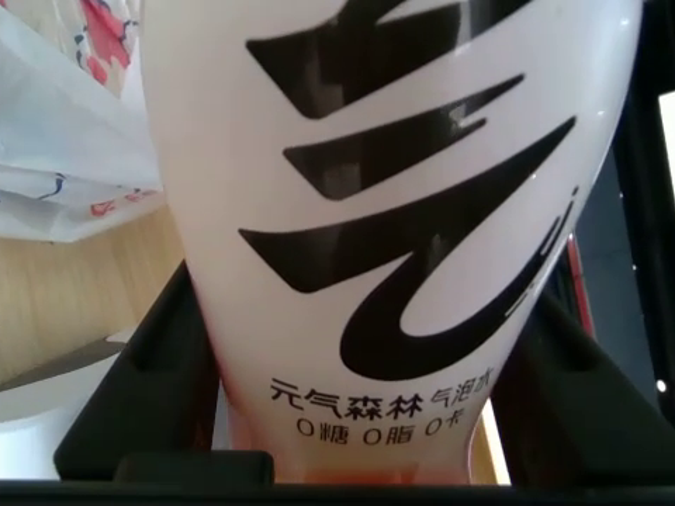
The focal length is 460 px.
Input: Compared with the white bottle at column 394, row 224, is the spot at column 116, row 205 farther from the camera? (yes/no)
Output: yes
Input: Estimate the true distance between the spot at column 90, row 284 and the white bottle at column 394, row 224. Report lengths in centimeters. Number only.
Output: 17.3
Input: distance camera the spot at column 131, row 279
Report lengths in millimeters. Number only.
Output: 218
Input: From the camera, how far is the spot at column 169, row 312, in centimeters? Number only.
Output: 9.2
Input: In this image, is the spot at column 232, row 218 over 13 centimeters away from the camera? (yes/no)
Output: no
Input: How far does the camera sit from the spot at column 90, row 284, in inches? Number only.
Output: 7.5
